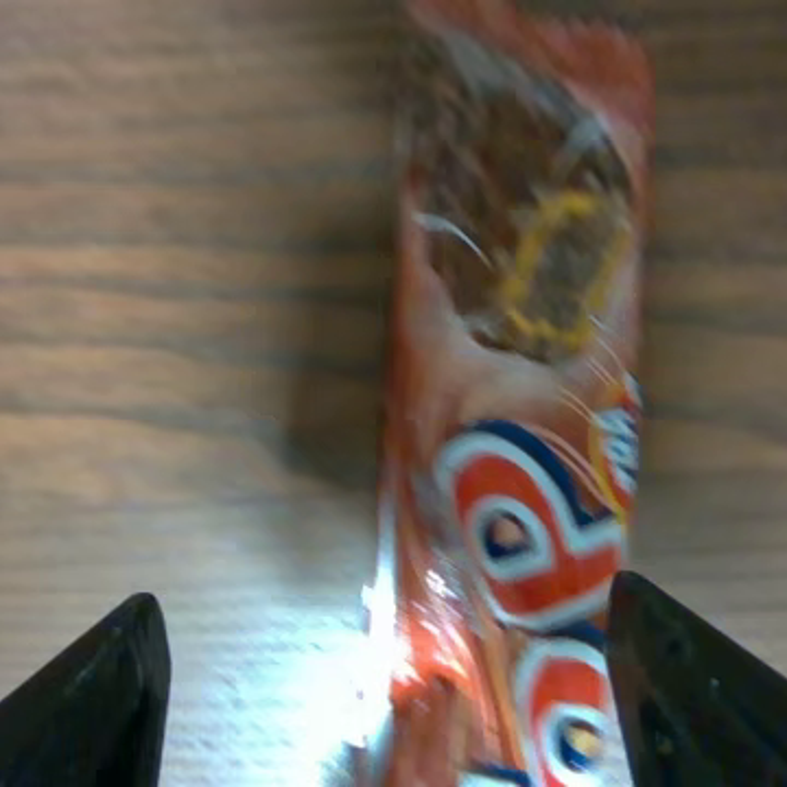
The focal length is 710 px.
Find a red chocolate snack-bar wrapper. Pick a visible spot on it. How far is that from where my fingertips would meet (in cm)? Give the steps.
Where the fingertips would meet: at (368, 651), depth ≈ 9.5 cm
Red chocolate snack-bar wrapper: at (514, 405), depth ≈ 11.0 cm
Ahead = object depth - fingertip depth = 11.0 - 9.5 = 1.5 cm
Right of the fingertips ≈ 2.3 cm
Down from the fingertips ≈ -3.3 cm
Distance = sqrt(ahead^2 + right^2 + down^2) = sqrt(1.5^2 + 2.3^2 + (-3.3)^2) = 4.3 cm
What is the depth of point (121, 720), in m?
0.084
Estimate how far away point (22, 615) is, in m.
0.149
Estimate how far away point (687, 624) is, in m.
0.079
